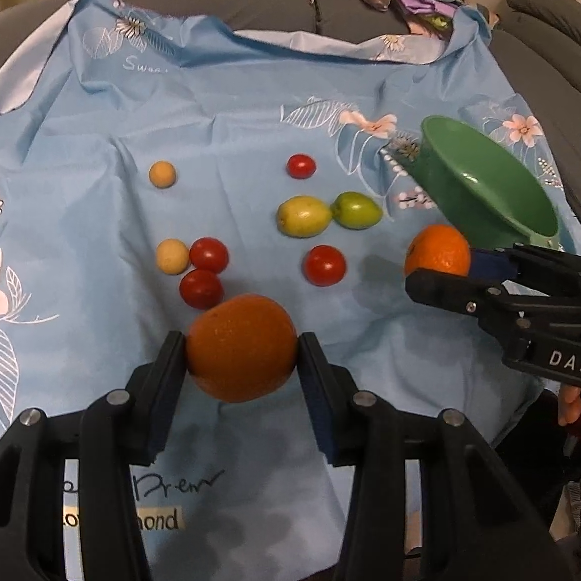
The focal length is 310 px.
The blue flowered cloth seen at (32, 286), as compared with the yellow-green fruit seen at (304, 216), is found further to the left in the image.
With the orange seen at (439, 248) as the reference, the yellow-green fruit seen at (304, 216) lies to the left in the picture.
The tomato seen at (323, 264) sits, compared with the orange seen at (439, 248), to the left in the photo.
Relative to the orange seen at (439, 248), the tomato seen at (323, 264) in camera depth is farther.
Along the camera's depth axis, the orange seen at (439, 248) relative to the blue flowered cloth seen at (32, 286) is closer.
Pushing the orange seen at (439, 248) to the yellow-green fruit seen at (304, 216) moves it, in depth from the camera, farther
